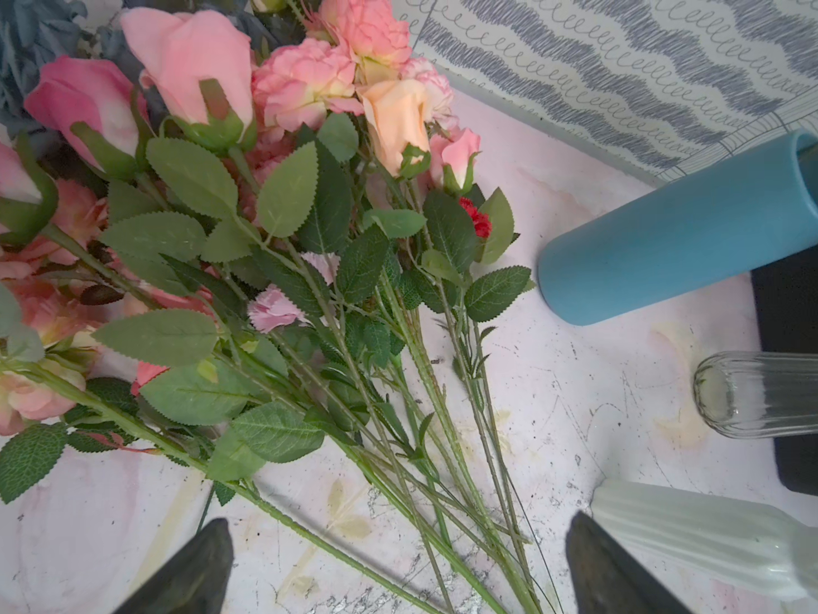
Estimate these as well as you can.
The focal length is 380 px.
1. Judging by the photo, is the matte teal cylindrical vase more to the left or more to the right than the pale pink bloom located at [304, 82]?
right
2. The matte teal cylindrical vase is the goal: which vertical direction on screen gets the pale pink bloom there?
down
